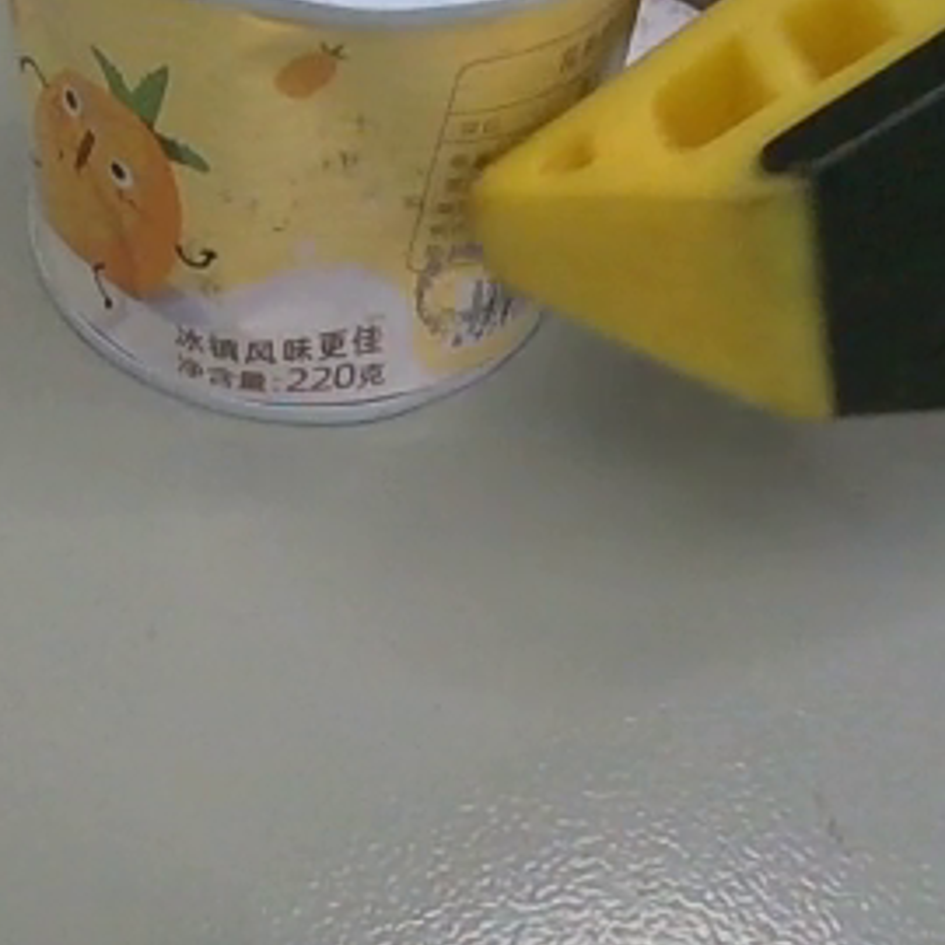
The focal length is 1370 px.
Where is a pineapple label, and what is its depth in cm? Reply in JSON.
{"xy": [330, 26], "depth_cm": 12.5}
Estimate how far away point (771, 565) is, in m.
0.16
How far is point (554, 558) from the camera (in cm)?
16.2
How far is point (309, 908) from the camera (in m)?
0.13
